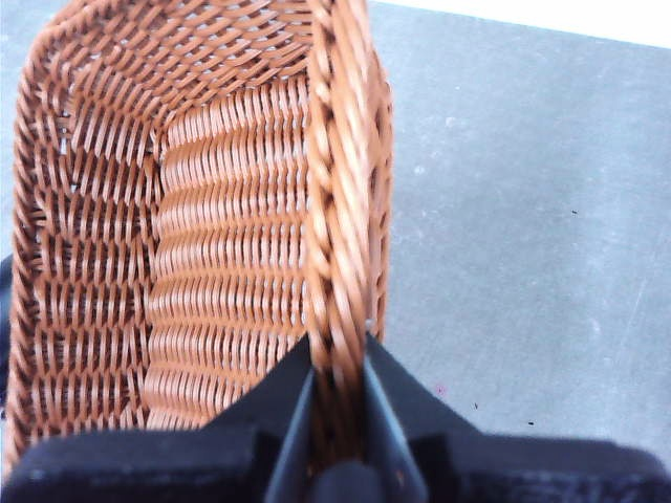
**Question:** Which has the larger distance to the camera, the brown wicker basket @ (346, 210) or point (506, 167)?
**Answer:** Point (506, 167).

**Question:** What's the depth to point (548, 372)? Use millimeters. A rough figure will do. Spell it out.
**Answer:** Four hundred seventy-six millimetres.

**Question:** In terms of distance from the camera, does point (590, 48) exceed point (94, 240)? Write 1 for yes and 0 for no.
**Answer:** 1

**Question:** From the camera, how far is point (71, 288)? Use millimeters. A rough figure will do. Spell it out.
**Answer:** Two hundred thirty-three millimetres.

